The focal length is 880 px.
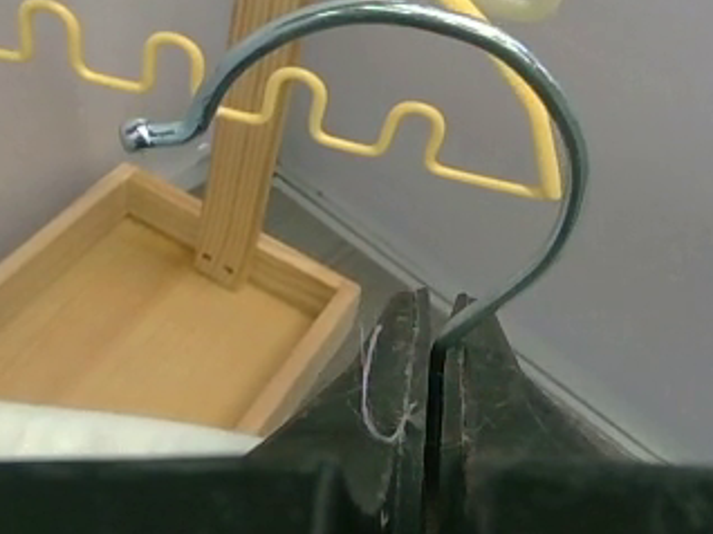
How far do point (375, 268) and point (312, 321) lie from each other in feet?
0.309

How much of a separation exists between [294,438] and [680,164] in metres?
0.598

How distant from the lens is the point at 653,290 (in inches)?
27.51

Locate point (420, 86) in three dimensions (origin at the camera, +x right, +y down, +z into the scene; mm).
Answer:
(56, -156, 751)

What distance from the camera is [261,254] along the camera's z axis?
73.8cm

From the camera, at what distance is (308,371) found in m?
0.683

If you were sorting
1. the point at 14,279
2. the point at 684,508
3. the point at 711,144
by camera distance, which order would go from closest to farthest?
the point at 684,508 < the point at 711,144 < the point at 14,279

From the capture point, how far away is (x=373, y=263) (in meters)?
0.813

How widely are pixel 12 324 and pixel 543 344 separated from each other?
451mm

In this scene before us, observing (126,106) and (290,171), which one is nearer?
(126,106)

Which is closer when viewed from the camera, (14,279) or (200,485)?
(200,485)

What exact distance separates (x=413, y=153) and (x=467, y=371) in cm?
70.1

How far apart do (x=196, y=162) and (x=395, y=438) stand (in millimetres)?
799

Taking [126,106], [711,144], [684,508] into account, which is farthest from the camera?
[126,106]

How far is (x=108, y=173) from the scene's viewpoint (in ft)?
2.487

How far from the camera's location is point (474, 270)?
824mm

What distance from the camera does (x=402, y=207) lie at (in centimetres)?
84.5

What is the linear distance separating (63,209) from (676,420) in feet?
1.824

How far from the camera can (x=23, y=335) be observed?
2.288 ft

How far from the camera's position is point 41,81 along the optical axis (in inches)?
25.86

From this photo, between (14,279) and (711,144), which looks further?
(14,279)

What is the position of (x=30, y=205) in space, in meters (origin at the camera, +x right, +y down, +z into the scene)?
(-0.260, -0.050, 0.729)

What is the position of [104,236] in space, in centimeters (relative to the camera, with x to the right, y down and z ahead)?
(-21.2, -2.7, 76.8)
